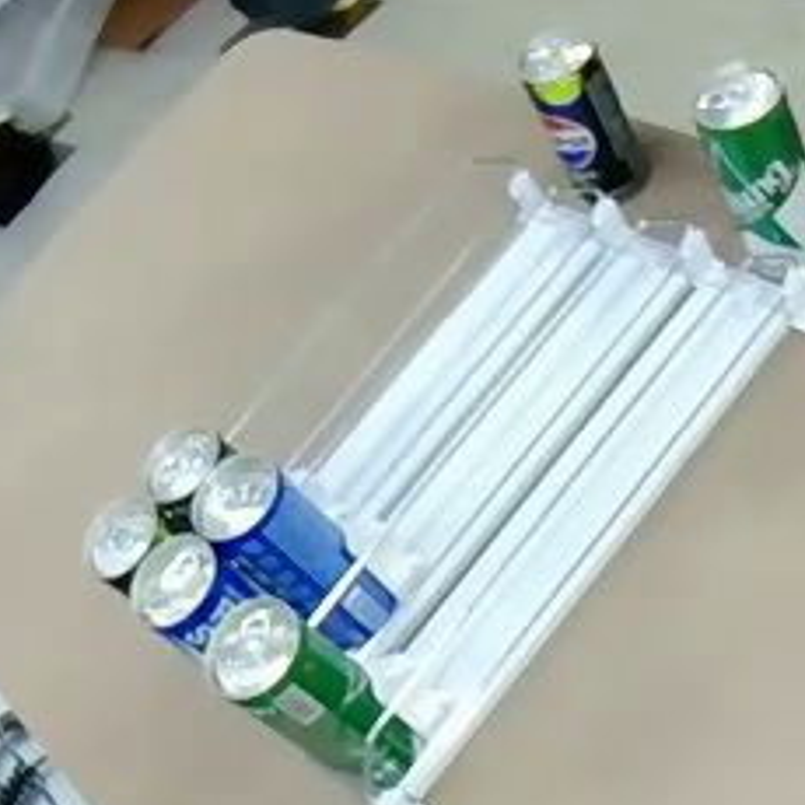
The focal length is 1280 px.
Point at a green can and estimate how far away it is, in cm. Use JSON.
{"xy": [274, 666], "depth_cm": 57.3}
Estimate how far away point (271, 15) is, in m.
2.688
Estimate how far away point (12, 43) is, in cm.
318.3
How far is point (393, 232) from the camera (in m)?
0.903
